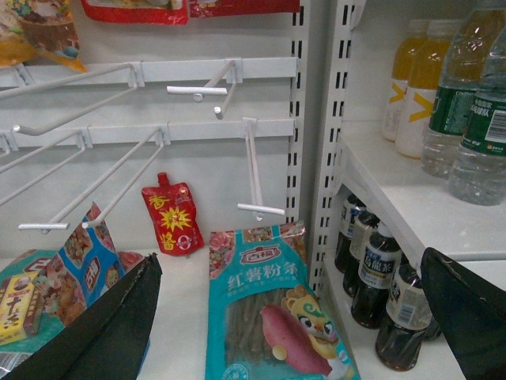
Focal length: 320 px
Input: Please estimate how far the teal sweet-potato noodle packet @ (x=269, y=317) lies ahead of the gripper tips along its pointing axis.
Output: 236 millimeters
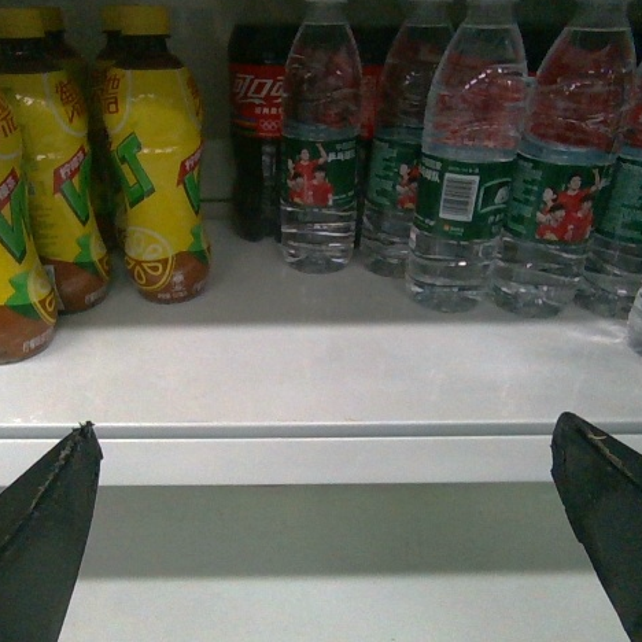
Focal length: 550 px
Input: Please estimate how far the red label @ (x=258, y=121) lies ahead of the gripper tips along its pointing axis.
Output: 420 millimeters
